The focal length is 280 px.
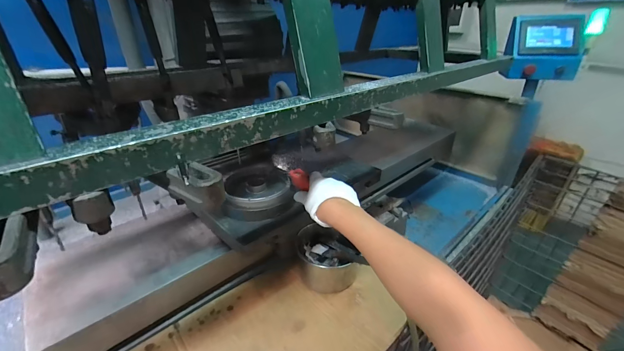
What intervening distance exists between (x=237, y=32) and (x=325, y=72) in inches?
20.27

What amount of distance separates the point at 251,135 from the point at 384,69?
1.095 metres

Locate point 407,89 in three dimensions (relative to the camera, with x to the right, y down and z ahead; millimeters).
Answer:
(179, -162, 532)

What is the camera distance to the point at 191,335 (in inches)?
20.48

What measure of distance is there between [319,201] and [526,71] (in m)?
1.109

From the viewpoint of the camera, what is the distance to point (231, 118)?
12.29 inches

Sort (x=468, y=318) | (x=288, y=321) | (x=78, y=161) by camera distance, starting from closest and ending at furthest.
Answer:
(x=78, y=161)
(x=468, y=318)
(x=288, y=321)

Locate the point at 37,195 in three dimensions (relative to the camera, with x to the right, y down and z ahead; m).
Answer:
(-0.210, 0.015, 0.217)

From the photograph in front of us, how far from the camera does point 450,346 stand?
28.9cm

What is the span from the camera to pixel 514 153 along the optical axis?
1.171m

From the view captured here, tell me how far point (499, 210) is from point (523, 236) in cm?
29.8

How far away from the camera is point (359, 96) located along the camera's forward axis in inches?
17.53

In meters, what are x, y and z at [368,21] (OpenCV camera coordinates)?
(0.204, -0.553, 1.021)

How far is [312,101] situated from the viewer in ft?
1.261

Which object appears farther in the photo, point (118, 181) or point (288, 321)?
point (288, 321)

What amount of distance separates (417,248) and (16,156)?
40.2cm

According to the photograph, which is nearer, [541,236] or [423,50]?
[423,50]

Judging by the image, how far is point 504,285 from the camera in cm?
136.3

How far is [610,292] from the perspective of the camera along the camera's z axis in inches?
43.38

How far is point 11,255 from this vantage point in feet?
0.592

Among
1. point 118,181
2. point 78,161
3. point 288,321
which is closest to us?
point 78,161

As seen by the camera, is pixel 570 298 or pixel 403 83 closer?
pixel 403 83

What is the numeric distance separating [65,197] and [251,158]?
2.009ft
